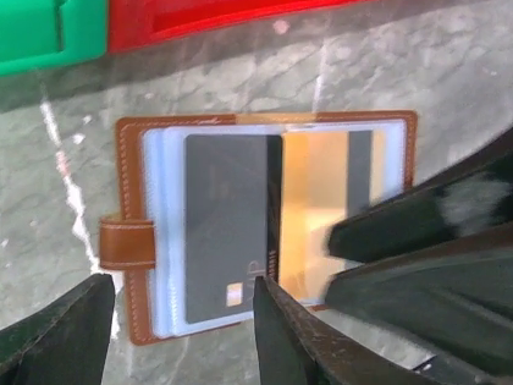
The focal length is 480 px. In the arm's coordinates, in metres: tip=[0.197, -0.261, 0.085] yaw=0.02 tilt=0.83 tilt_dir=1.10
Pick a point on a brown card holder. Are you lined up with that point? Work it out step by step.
Brown card holder: pixel (125, 231)
Spot straight below the gripper: (141, 253)
Error right in the image ≈ -0.007 m
Error up in the image ≈ 0.010 m
Image right, in the arm's axes = (cos(yaw), sin(yaw)) = (cos(0.02), sin(0.02)) = (1.000, 0.020)
Image up, in the arm's axes = (-sin(yaw), cos(yaw)) = (-0.020, 1.000)
Move = error right × image right + error up × image up = -0.007 × (1.000, 0.020) + 0.010 × (-0.020, 1.000) = (-0.007, 0.010) m
New position = tip + move = (0.197, -0.261) + (-0.007, 0.010) = (0.190, -0.251) m
Length of the move = √((-0.007)² + 0.010²) = 0.012 m
Lined up (within 0.02 m)? 0.012 < 0.02, so yes
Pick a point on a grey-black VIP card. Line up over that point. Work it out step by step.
Grey-black VIP card: pixel (231, 188)
Spot straight below the gripper: (141, 253)
Error right in the image ≈ 0.046 m
Error up in the image ≈ 0.025 m
Image right, in the arm's axes = (cos(yaw), sin(yaw)) = (cos(0.02), sin(0.02)) = (1.000, 0.020)
Image up, in the arm's axes = (-sin(yaw), cos(yaw)) = (-0.020, 1.000)
Move = error right × image right + error up × image up = 0.046 × (1.000, 0.020) + 0.025 × (-0.020, 1.000) = (0.045, 0.026) m
New position = tip + move = (0.197, -0.261) + (0.045, 0.026) = (0.242, -0.235) m
Length of the move = √(0.045² + 0.026²) = 0.052 m
Lined up already (within 0.02 m)? 0.052 ≥ 0.02, so no
